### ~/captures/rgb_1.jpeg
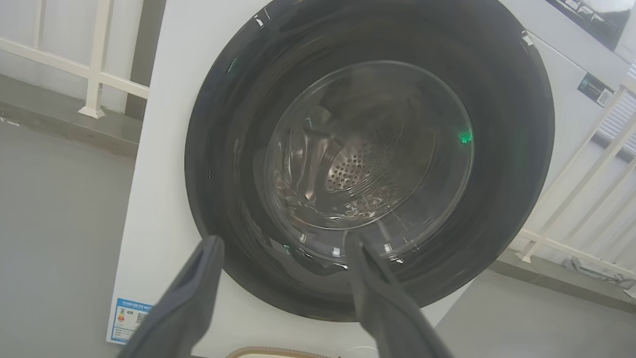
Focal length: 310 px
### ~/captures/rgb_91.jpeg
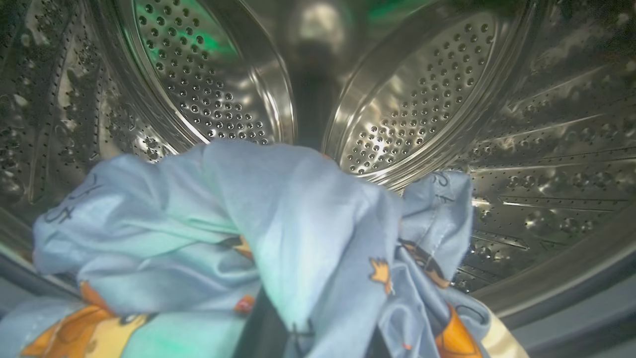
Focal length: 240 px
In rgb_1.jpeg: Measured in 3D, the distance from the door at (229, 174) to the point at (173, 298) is 33.0 cm.
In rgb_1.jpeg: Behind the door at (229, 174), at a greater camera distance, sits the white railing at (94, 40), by 70.5 cm.
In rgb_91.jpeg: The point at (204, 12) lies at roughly 27.5 cm from the camera.
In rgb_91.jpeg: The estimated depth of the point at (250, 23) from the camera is 28.1 cm.
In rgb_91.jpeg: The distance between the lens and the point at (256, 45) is 29.6 cm.
